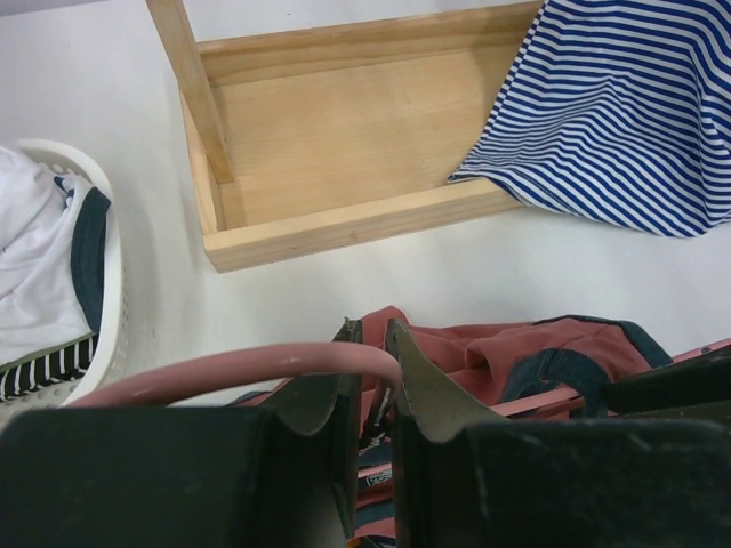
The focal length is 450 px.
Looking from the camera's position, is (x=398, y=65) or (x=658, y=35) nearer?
(x=658, y=35)

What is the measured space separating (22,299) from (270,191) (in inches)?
8.85

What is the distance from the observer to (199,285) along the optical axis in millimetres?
411

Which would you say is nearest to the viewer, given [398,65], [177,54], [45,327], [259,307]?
[177,54]

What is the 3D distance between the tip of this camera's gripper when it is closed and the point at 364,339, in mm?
245

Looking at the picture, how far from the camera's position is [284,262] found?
16.79 inches

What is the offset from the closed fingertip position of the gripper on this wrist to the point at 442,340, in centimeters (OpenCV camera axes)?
(5.4, 3.2, 19.5)

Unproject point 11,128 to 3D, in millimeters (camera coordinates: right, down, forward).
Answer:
(-372, -151, 456)

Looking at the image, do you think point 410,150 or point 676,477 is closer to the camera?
point 676,477

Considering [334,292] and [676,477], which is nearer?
[676,477]

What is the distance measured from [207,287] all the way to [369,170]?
0.200 m

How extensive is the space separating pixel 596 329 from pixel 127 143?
1.542 ft

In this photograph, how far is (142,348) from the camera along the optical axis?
1.267ft

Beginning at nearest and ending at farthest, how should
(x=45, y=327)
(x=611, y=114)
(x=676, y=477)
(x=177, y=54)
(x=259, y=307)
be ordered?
1. (x=676, y=477)
2. (x=177, y=54)
3. (x=45, y=327)
4. (x=259, y=307)
5. (x=611, y=114)

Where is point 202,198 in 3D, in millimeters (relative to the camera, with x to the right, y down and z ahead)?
(-147, -67, 387)

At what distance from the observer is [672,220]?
0.463m

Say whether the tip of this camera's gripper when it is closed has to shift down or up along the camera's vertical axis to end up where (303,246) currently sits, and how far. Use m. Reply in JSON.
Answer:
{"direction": "up", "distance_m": 0.045}

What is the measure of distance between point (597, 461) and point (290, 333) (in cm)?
38.3

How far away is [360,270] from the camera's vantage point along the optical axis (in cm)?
43.0

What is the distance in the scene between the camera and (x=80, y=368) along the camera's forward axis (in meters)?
0.352

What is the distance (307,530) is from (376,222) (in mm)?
353

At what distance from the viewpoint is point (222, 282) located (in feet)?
1.359

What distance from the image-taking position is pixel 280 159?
46.4 centimetres

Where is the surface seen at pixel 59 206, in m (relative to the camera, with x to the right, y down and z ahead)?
(-0.212, -0.047, 0.300)

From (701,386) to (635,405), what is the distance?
2.6cm

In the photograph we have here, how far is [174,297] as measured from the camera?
405 mm

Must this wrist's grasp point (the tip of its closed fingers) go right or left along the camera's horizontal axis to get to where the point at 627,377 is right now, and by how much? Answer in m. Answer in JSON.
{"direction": "right", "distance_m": 0.100}
